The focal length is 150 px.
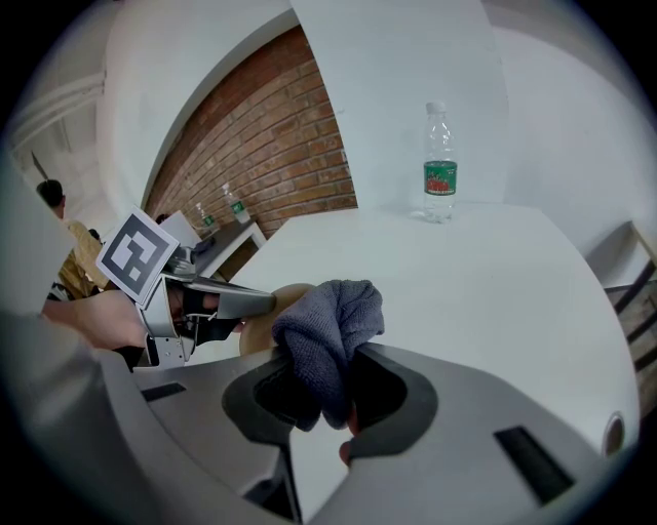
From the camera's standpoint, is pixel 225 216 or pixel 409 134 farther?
pixel 225 216

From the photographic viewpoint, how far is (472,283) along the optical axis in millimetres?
166

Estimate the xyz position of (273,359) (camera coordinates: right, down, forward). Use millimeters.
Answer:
(-32, 52, 74)

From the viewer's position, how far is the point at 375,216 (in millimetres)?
363

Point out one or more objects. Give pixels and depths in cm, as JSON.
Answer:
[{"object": "cloth", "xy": [329, 339], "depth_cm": 8.4}, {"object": "green label", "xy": [440, 165], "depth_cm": 20.1}, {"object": "bowl", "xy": [270, 317], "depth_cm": 18.5}]

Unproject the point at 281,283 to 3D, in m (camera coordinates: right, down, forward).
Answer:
(-0.097, 0.035, 0.283)

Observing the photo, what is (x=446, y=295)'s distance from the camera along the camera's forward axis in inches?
6.70

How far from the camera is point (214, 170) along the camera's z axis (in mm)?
629

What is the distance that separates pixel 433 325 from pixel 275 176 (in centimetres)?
73.7

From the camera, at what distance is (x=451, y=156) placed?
18.5cm

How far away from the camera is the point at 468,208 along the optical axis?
0.280 metres

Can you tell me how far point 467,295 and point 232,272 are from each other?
4.995 feet

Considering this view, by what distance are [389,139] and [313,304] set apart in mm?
384

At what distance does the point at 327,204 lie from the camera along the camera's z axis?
0.634m

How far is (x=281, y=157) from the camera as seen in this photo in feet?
1.740

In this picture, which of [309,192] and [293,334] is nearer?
[293,334]

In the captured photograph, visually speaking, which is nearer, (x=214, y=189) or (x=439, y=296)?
(x=439, y=296)

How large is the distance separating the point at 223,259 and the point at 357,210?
0.624 m
